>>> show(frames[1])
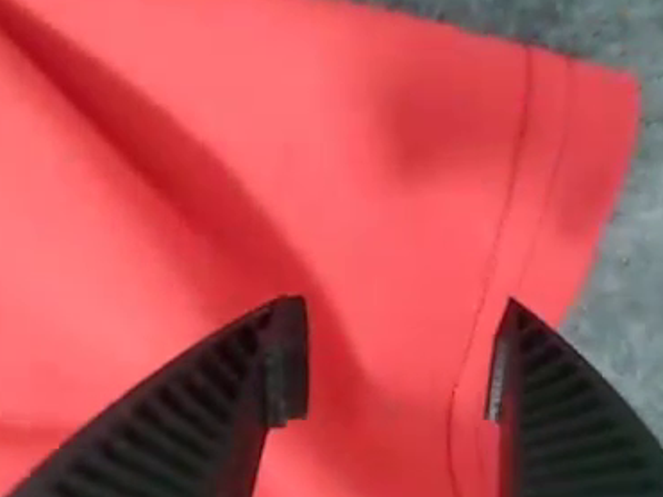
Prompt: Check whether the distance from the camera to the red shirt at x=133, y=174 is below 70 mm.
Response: no

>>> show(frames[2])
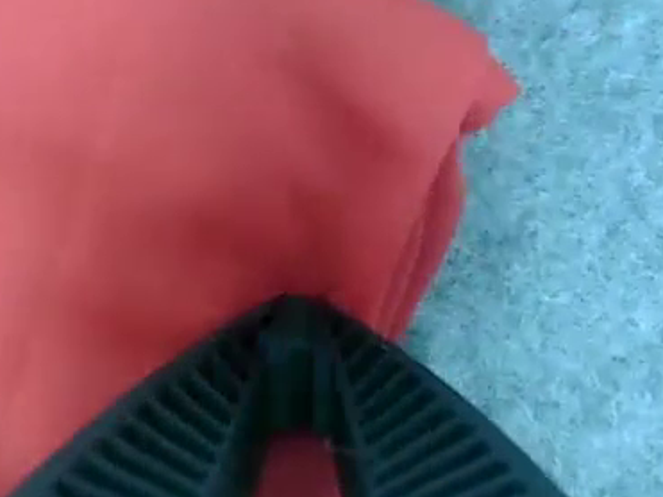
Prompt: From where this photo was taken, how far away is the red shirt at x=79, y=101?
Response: about 137 mm

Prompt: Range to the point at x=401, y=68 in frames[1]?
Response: about 147 mm

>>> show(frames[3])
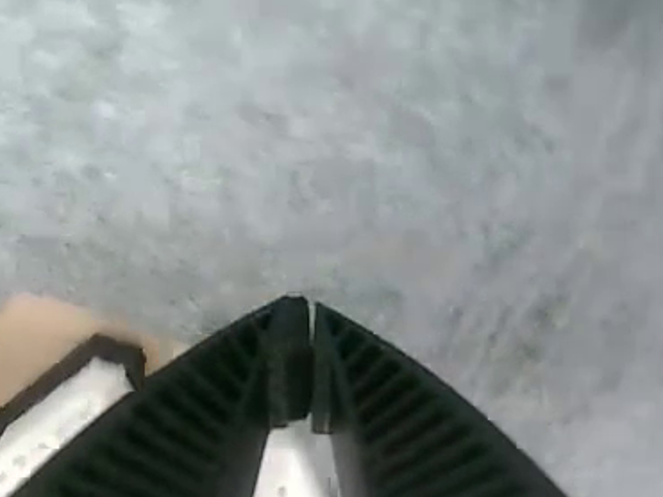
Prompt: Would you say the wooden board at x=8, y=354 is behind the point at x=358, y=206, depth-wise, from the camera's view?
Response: yes

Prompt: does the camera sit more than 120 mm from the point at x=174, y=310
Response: yes

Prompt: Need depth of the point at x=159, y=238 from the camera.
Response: about 218 mm

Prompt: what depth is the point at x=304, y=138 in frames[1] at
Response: about 156 mm

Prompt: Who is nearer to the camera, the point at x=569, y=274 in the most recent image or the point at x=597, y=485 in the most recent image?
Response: the point at x=569, y=274 in the most recent image

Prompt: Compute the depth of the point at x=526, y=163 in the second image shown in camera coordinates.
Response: about 165 mm

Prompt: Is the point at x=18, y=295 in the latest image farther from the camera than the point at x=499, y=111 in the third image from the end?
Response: yes

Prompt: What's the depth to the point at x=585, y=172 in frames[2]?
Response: about 164 mm

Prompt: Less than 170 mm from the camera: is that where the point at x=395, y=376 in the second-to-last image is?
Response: yes

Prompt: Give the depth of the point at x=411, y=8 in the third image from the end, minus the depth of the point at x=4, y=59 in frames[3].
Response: -47 mm

